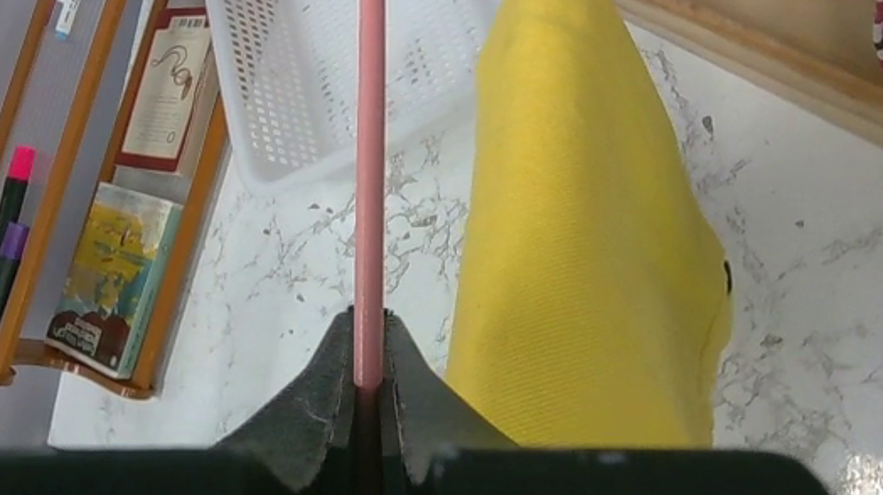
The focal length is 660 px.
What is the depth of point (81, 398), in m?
0.782
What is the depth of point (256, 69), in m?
0.646
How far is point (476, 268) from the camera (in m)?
0.187
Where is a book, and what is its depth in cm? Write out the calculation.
Location: (98, 325)
Edges: (86, 363), (139, 193)
Apparent span = sqrt((139 - 86)^2 + (363 - 193)^2) = 178 px
Real span ≈ 19.7 cm
Distance = focal length * real span / apparent span = 660 * 19.7 / 178 = 73.0 cm
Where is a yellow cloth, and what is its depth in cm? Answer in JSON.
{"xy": [592, 327], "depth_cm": 18.0}
